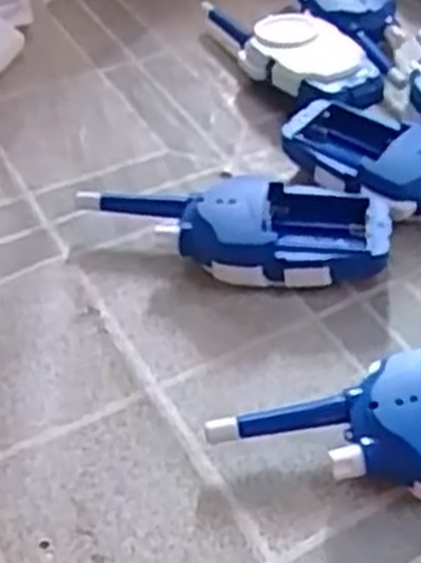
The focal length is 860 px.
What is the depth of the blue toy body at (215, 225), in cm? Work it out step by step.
Edges: (77, 208), (392, 222)
Physical span ≈ 17.0 cm
Apparent span = √((392 - 77)² + (222 - 208)²) = 315 px
Distance = focal length · physical span / apparent span = 860 · 17.0 / 315 = 46.4 cm
